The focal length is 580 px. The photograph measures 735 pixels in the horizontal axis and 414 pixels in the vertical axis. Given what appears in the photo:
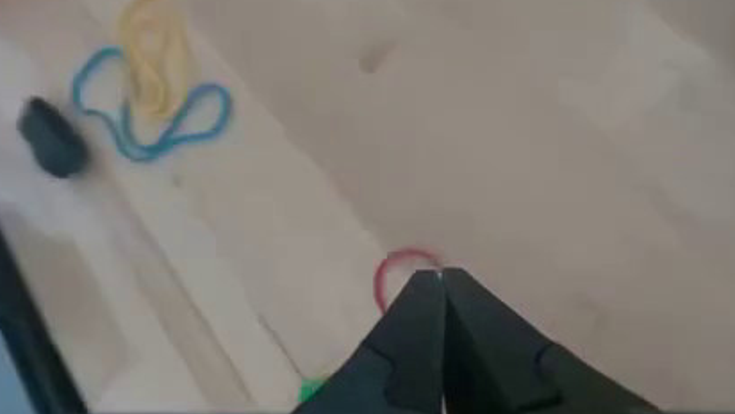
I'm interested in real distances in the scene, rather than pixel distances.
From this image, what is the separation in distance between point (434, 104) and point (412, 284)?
0.546ft

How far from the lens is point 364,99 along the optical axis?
0.267m

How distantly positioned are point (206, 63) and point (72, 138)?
98 millimetres

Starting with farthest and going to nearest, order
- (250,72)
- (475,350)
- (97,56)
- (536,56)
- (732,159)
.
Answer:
(97,56) > (250,72) > (536,56) > (732,159) > (475,350)

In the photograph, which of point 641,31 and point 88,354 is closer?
point 641,31

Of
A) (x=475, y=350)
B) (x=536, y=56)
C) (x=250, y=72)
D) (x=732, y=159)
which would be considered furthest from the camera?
(x=250, y=72)

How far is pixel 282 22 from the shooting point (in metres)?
0.295

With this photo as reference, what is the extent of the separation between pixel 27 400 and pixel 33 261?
3.18 inches

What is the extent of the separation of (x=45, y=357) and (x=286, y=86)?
21.2 centimetres

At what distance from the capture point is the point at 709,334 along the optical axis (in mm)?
192

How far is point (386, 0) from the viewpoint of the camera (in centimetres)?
26.9

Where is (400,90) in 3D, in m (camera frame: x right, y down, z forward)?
(0.015, -0.052, 0.259)

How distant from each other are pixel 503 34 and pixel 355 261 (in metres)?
0.116

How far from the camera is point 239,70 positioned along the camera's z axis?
30.2 cm

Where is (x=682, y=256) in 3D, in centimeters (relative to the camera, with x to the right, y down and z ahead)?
(11.1, 1.7, 20.0)

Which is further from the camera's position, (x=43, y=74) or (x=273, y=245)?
(x=43, y=74)

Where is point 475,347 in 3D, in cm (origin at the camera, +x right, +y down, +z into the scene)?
(1.4, 1.8, 7.5)

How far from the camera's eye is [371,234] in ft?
0.836

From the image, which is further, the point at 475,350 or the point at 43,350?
the point at 43,350

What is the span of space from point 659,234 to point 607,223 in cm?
1.8

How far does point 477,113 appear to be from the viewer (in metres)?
0.241

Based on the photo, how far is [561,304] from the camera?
215mm

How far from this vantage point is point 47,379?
33.0 cm
